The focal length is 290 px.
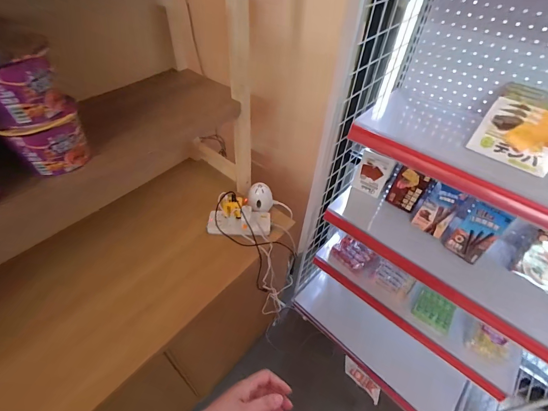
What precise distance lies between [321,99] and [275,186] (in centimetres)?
40.4

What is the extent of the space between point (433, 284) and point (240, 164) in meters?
0.62

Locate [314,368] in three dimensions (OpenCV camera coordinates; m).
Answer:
(0.172, 0.706, 1.300)

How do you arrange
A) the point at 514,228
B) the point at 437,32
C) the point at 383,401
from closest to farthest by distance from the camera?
the point at 437,32
the point at 514,228
the point at 383,401

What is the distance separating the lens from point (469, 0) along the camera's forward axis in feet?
2.21

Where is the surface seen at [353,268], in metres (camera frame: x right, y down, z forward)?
(0.279, 0.222, 1.056)

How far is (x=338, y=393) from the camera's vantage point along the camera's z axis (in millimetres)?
1248

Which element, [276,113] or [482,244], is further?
[276,113]

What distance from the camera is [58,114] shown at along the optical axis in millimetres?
454

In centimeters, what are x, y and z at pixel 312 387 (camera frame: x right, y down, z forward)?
(15.7, 76.5, 126.4)

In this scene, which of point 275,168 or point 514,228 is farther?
point 275,168

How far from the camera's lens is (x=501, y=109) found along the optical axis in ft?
2.02

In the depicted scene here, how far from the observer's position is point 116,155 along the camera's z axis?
55.6 cm

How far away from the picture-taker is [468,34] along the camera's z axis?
70.8 cm

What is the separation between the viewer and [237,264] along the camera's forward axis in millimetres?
790

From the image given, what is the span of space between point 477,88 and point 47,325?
1.18 metres

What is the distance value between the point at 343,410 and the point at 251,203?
3.211ft

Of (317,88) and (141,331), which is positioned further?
(317,88)

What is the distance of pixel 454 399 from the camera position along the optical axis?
3.671 feet

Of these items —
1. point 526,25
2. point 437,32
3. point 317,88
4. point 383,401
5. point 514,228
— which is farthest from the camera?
point 383,401

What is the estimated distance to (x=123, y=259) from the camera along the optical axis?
763 mm

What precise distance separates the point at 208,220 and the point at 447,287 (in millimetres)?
669

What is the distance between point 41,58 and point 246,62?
395mm
